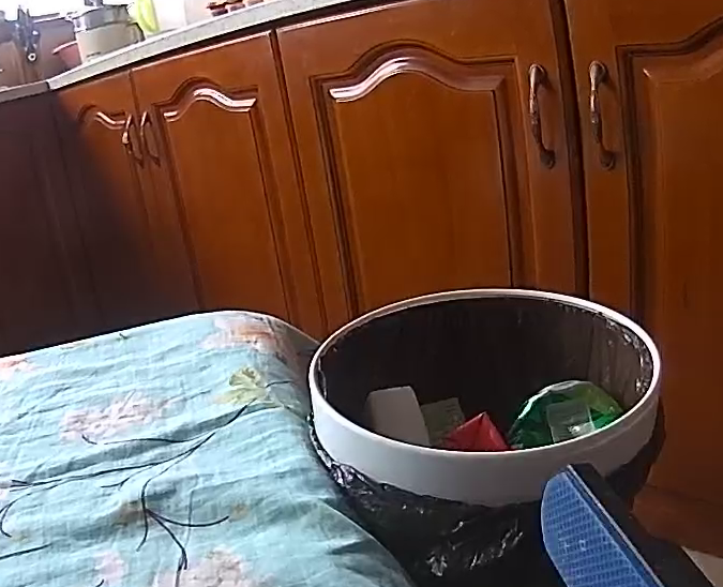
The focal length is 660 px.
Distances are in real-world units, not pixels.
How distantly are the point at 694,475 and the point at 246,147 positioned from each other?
808 mm

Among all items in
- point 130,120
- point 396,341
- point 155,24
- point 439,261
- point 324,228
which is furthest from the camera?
point 155,24

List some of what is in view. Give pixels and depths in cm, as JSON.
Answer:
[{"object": "green wrapper", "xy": [567, 410], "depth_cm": 41.8}, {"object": "trash bin", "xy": [476, 465], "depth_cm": 29.6}, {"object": "white scrap", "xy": [395, 410], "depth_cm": 39.6}]

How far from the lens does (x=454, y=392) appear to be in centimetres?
45.1

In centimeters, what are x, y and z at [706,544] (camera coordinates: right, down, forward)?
(43.3, 30.4, 69.7)

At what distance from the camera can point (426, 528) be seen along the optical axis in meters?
0.304

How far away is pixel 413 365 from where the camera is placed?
1.443 feet

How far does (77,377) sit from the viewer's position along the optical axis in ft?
1.689

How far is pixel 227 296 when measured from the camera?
1.222 m

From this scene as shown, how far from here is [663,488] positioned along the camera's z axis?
723 millimetres

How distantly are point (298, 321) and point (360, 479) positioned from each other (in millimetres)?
787

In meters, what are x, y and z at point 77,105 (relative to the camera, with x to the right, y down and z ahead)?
(-0.651, -0.440, 1.402)

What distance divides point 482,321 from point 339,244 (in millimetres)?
541

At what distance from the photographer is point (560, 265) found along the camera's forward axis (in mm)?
731

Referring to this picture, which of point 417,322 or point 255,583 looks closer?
point 255,583

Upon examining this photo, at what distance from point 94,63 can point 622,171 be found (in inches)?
44.75

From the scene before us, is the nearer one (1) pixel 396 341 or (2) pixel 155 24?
(1) pixel 396 341

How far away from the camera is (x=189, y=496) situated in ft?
1.130
